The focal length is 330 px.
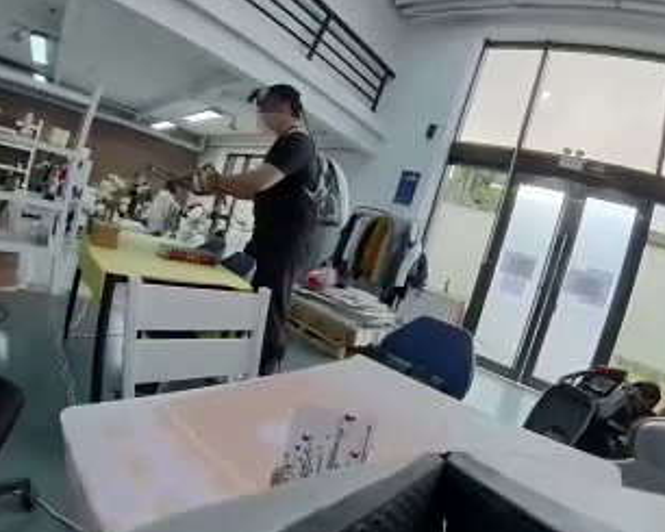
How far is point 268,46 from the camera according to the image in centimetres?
320.6

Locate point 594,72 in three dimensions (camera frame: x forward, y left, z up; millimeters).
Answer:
(3007, -3093, 2642)

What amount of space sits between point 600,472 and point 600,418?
3.563 feet

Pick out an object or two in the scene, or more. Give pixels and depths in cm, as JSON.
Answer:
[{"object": "card holder", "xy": [322, 448], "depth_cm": 33.4}, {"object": "person", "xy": [279, 216], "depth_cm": 182.6}]

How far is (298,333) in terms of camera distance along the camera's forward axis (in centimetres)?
349.4

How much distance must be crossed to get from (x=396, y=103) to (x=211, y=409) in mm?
5084

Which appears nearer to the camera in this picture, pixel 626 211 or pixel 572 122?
pixel 626 211

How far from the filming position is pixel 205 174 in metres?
1.758

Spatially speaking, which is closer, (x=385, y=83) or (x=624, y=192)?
(x=624, y=192)

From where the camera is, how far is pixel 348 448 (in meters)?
0.329

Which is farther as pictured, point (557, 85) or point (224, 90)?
point (224, 90)

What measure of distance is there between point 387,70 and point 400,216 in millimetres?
2427

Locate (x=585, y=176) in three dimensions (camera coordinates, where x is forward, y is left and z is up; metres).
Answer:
(2.930, -2.763, 1.108)

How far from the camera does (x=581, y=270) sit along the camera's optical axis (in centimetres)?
289.2

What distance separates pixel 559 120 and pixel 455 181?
1.576 meters

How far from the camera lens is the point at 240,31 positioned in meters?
2.966

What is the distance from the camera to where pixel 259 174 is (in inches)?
68.17

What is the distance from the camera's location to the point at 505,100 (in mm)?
3787
